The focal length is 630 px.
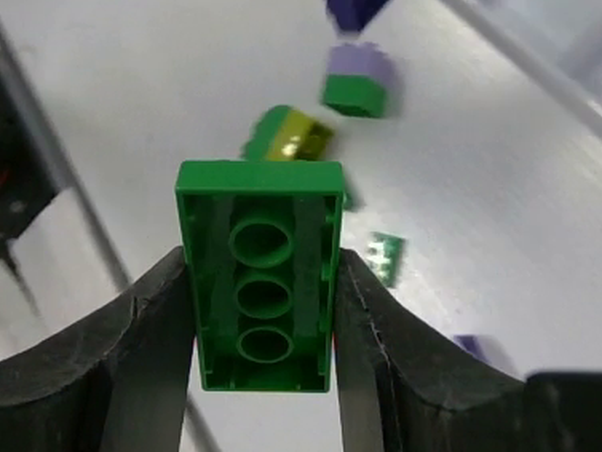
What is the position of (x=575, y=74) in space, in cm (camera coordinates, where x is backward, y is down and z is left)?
(-34.3, -8.4, -15.1)

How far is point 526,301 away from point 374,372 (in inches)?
11.80

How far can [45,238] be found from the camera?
0.568 metres

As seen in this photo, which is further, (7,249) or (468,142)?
(7,249)

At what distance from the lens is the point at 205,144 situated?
49.1cm

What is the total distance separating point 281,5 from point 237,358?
371 millimetres

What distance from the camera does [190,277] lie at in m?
0.132

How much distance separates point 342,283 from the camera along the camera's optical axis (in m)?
0.120

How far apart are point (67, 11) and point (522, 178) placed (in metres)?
0.475

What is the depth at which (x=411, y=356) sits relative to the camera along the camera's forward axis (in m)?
0.085

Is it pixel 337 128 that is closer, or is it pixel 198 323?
pixel 198 323

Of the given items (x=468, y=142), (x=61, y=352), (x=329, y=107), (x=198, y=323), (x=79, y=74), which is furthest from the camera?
(x=79, y=74)

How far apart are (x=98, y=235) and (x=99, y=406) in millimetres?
490

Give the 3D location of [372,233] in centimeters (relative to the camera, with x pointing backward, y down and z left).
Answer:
(-40.5, 0.5, -4.6)

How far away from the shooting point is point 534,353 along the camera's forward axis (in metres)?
0.348

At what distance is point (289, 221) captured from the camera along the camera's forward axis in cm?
12.6

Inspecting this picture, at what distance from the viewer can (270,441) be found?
0.426 metres

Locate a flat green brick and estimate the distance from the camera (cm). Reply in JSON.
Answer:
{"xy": [261, 205], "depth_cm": 12.5}
